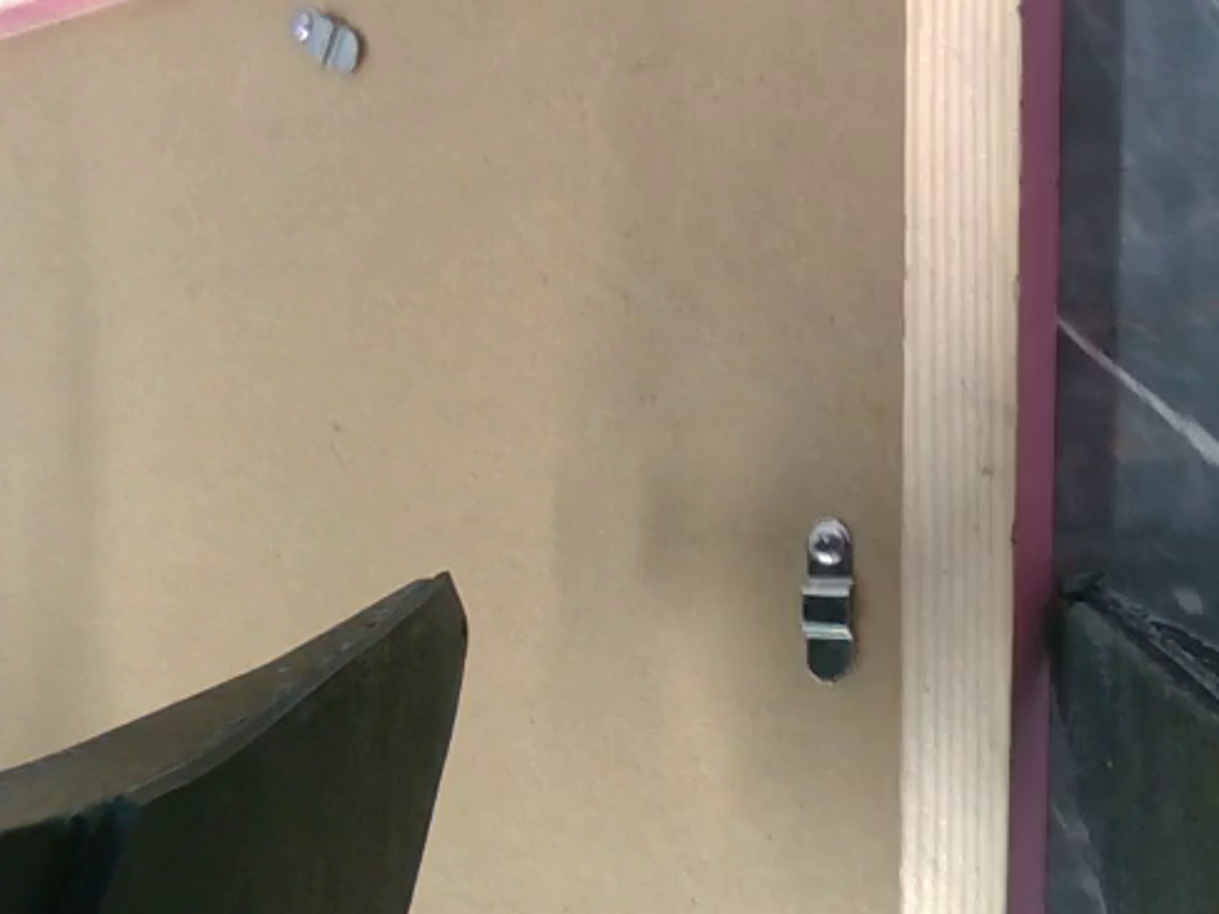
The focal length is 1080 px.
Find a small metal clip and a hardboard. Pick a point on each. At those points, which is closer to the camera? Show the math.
Small metal clip: pixel (833, 555), depth ~ 16.4 cm
Hardboard: pixel (338, 335), depth ~ 21.3 cm
Compare the depths: 16.4 < 21.3
Answer: small metal clip
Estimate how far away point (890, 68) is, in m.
0.15
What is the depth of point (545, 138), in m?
0.19
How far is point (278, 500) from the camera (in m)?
0.22
